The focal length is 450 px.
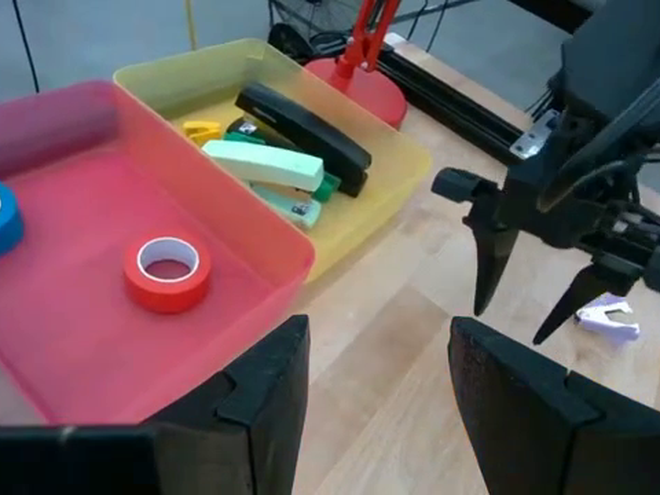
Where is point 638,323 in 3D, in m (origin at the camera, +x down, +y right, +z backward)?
(0.079, 0.320, -0.452)

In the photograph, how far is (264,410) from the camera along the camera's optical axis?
0.213 ft

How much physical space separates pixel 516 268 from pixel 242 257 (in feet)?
0.924

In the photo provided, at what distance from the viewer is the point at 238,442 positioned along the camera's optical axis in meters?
0.055

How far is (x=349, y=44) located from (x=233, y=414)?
0.558 m

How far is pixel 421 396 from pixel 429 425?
0.022m

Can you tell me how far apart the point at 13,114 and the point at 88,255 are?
0.122 meters

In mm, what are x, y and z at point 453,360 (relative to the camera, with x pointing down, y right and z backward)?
(26, 28, -101)

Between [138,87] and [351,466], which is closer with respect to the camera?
[351,466]

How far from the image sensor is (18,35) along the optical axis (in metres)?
2.162

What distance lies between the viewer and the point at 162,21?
257.6cm

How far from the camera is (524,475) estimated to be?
71 millimetres

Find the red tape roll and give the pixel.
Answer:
[168, 271]

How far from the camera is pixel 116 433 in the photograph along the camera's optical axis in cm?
3.6

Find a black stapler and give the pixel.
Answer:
(304, 123)

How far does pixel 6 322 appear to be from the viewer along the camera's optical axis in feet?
0.969

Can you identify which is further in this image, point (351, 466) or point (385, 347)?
point (385, 347)

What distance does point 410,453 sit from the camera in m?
0.305

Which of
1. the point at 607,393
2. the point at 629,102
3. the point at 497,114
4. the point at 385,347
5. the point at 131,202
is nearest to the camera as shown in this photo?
the point at 607,393
